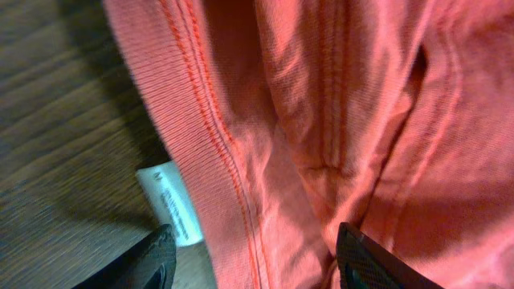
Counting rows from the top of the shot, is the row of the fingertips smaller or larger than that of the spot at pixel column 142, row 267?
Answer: smaller
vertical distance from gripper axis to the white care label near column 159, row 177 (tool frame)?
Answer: 0.021 metres up
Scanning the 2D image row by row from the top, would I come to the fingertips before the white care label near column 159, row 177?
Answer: no
